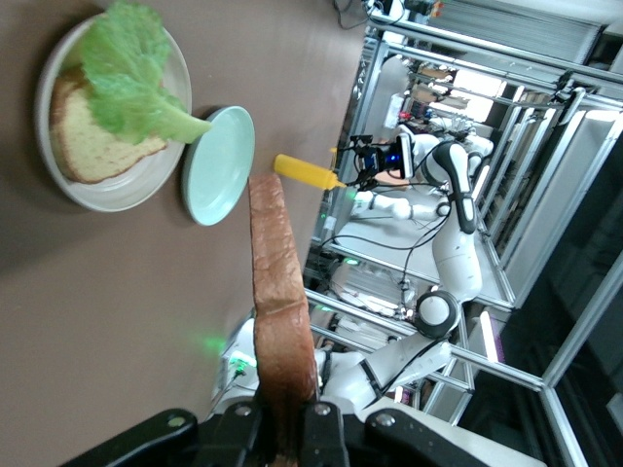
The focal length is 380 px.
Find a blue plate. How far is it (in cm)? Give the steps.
Position in the image: (219, 160)
Opposite edges: (203, 223), (232, 106)
Size in the image = sqrt((232 - 203)**2 + (223 - 106)**2) = 121 px
Physical size ~ 19.8 cm
Distance from the camera = focal length * physical size / size in the image = 380 * 19.8 / 121 = 62.2 cm
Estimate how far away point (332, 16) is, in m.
0.963
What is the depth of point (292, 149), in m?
1.027
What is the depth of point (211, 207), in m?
0.664
